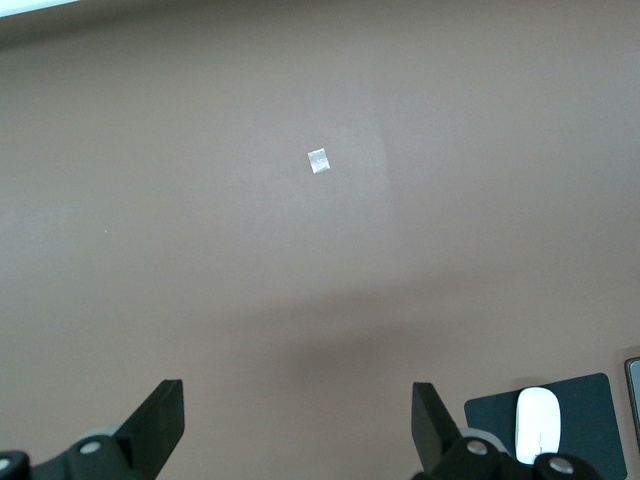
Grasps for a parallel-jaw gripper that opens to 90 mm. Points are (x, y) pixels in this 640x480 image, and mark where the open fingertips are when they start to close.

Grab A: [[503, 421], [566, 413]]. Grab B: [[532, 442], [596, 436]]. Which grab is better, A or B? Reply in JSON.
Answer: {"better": "A", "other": "finger_hits_object"}

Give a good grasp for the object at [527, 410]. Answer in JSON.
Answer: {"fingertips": [[506, 415], [563, 417]]}

